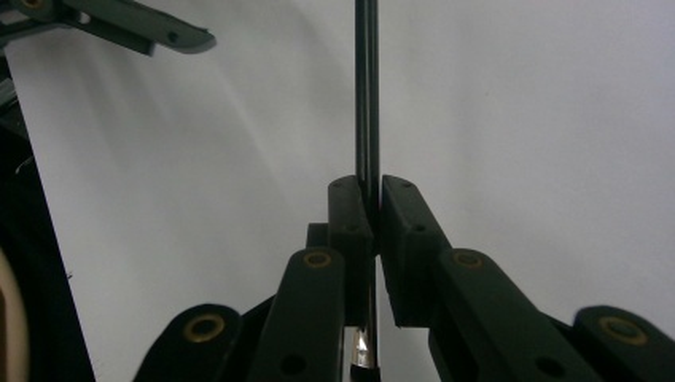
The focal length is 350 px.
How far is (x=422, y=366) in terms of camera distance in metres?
0.144

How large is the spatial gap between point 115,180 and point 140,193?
19 mm

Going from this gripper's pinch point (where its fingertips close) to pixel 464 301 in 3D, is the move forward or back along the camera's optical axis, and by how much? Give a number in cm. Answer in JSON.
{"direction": "back", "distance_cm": 5.4}

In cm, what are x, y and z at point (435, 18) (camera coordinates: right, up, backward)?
(4.9, 8.6, -17.3)

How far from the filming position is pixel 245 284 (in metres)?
0.166

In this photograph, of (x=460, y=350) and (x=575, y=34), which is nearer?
(x=460, y=350)

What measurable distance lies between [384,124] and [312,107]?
0.038 meters

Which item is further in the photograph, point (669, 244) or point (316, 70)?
point (316, 70)

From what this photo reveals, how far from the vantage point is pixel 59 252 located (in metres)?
0.190

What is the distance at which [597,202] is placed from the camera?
14.2cm

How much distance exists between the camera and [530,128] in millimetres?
153

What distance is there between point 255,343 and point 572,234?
137 millimetres

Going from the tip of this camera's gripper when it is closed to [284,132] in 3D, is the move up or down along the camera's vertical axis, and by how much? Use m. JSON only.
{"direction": "up", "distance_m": 0.036}

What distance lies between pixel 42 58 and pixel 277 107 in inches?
6.46

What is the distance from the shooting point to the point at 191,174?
18.3cm

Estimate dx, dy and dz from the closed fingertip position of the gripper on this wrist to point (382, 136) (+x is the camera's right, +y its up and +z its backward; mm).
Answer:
(13, 33, -54)

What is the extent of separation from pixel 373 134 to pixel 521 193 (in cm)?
9.1

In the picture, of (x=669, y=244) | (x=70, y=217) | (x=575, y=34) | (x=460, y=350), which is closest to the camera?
(x=460, y=350)

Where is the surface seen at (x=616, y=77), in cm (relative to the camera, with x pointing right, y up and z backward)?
(12.2, 4.9, -14.9)

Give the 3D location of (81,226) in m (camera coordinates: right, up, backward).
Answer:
(-0.140, -0.020, -0.189)

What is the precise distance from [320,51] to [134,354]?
0.592 feet

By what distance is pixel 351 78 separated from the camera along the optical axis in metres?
0.176

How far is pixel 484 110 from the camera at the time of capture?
0.159 m

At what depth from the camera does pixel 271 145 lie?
0.583 ft

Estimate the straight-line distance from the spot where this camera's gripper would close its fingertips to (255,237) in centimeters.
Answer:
7.7

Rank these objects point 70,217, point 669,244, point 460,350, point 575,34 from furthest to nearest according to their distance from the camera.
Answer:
point 70,217 → point 575,34 → point 669,244 → point 460,350

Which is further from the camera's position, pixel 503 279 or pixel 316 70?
pixel 316 70
